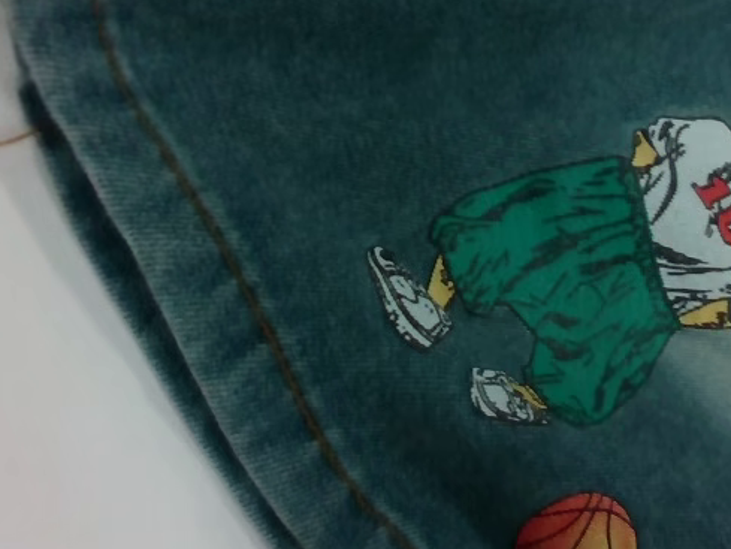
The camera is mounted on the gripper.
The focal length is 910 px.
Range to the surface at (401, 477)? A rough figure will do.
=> 0.18 m.
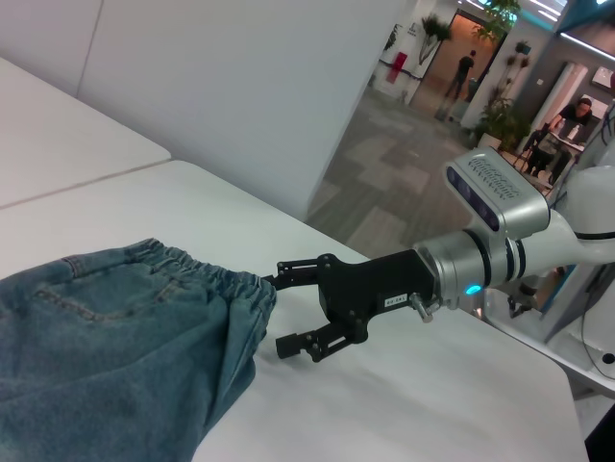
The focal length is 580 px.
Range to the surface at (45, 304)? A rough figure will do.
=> 0.42 m.
